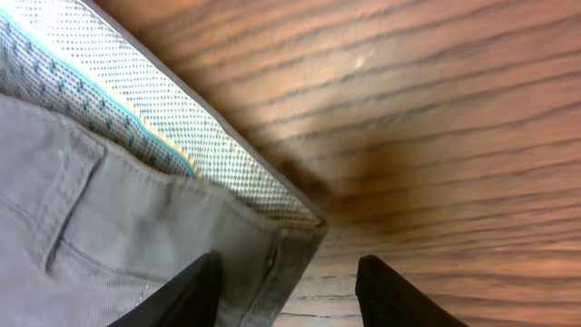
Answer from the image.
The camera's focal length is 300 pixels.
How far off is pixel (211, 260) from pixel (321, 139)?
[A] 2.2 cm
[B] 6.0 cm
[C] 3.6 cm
B
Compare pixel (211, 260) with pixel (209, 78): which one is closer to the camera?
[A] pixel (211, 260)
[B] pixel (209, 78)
A
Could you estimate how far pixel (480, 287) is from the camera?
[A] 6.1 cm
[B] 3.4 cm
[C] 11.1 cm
C
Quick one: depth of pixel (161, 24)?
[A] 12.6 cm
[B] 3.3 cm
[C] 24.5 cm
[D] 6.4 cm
A
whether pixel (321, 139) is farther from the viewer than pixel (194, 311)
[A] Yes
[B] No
A
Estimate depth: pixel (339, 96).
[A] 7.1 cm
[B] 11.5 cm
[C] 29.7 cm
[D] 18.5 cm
B
